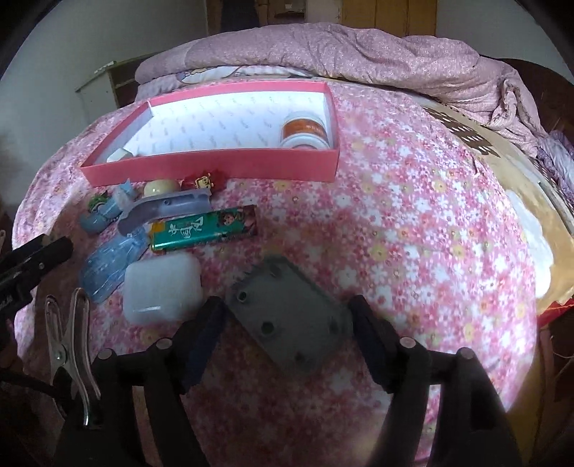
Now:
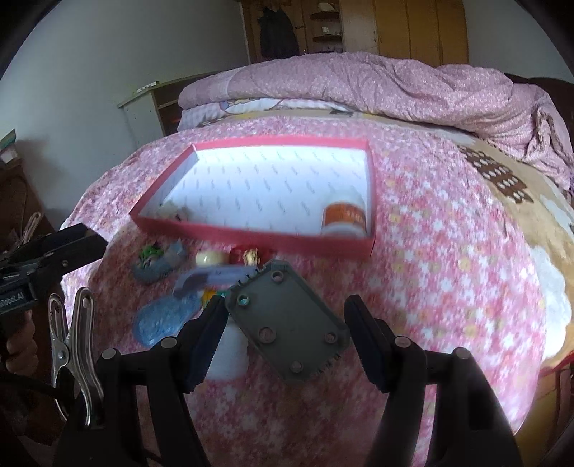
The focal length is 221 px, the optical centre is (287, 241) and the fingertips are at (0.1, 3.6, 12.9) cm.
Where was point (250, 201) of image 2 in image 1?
[204, 139]
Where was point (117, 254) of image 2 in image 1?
[68, 213]
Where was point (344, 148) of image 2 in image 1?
[302, 91]
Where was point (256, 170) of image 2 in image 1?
[211, 115]
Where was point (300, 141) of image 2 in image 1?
[256, 87]
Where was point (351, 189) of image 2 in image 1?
[311, 112]
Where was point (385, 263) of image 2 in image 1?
[353, 183]
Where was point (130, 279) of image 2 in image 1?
[80, 234]
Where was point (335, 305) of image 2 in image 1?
[301, 226]
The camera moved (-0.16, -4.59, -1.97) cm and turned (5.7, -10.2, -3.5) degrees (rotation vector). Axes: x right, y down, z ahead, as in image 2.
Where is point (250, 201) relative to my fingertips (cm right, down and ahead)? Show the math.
In image 1: (204, 139)
Lens distortion: too large to triangulate
Depth by eye ≈ 25.3 cm
Right of the camera = (x - centre x) × depth / focal length = (250 - 287) × 25.3 / 221 = -4.2 cm
Down from the camera = (y - centre y) × depth / focal length = (201 - 241) × 25.3 / 221 = -4.6 cm
From the fingertips = (right, down, depth) - fingertips = (-4.2, -4.6, 25.3) - (0.1, 3.6, 12.9) = (-4.3, -8.2, 12.4) cm
Would the fingertips close on that exact spot? no
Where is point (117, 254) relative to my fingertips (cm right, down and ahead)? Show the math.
In image 1: (68, 213)
Lens distortion: too large to triangulate
Depth by eye ≈ 23.4 cm
Right of the camera ≈ -23.0 cm
Down from the camera ≈ 1.8 cm
From the fingertips = (right, down, depth) - fingertips = (-23.0, 1.8, 23.4) - (0.1, 3.6, 12.9) = (-23.1, -1.8, 10.5) cm
Would the fingertips close on that exact spot? no
